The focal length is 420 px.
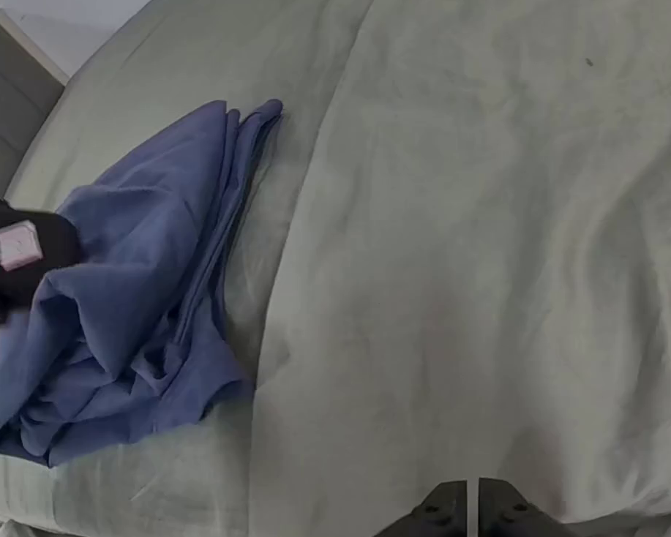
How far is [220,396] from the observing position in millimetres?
178

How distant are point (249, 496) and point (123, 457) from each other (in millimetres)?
94

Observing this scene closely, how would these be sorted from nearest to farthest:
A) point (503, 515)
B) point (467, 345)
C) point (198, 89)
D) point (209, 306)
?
point (503, 515) → point (467, 345) → point (209, 306) → point (198, 89)

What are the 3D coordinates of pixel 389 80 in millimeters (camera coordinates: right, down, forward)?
(24, -104, 215)

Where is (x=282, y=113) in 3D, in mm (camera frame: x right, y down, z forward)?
(-36, -95, 250)

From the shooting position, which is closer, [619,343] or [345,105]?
[619,343]

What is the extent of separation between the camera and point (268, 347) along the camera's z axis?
17.4cm

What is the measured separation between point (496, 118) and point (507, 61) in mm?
43

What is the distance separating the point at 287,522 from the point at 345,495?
0.095ft

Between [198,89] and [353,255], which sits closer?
[353,255]

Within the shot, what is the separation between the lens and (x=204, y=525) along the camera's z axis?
0.161 metres

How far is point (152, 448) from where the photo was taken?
190 mm

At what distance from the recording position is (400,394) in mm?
140

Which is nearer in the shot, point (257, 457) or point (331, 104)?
point (257, 457)

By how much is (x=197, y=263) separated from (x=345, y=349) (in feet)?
0.299

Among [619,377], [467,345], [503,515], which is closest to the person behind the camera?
[503,515]

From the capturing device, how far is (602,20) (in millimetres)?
169

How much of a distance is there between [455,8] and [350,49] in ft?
0.232

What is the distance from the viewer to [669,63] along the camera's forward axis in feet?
0.451

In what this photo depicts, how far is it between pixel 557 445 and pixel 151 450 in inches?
7.38

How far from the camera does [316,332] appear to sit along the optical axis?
16.4cm

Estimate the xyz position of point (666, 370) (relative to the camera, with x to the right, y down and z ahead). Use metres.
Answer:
(0.097, 0.030, 0.093)

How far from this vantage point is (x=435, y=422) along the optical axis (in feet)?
0.425
